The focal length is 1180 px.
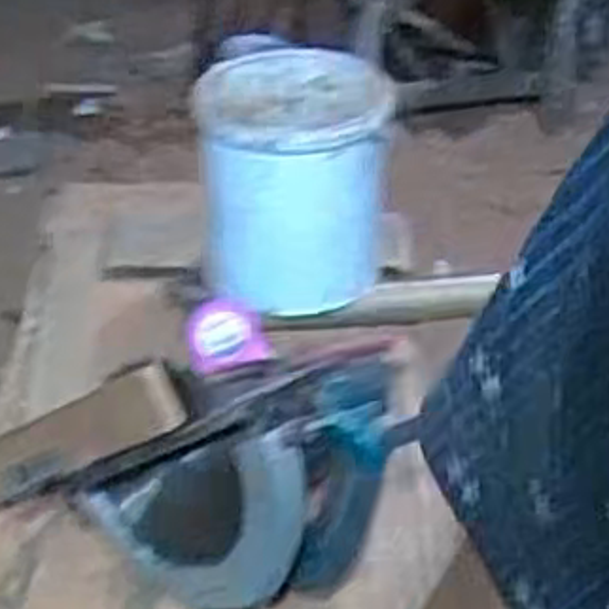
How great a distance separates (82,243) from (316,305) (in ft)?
0.904

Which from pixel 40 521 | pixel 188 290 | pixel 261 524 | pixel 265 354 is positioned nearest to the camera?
pixel 261 524

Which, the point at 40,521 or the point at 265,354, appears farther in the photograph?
the point at 265,354

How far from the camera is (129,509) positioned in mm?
911

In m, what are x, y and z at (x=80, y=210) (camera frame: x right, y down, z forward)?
(-0.244, -0.102, 1.285)

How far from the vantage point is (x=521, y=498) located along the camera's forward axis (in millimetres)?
337

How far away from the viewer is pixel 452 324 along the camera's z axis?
115.8 centimetres

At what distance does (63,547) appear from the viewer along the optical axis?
3.111 ft

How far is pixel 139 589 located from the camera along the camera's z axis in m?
0.915

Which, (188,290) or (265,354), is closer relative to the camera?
(265,354)

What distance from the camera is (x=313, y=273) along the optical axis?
113.6 centimetres

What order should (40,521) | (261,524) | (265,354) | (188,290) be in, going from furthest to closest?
(188,290) → (265,354) → (40,521) → (261,524)

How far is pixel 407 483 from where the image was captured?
990 millimetres

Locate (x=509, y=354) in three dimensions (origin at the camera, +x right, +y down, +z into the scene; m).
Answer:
(0.058, 0.014, 0.342)

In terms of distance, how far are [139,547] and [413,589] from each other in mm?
218

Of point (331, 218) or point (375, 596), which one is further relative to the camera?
point (331, 218)

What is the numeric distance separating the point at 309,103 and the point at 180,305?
23.6cm

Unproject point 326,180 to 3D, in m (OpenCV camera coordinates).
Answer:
(0.019, -0.110, 1.077)

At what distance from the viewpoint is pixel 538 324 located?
13.03 inches

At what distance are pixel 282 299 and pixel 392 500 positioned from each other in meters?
0.247

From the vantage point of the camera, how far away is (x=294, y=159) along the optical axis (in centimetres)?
104.4

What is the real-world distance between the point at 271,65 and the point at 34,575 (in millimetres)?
534

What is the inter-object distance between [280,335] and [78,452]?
0.337 metres
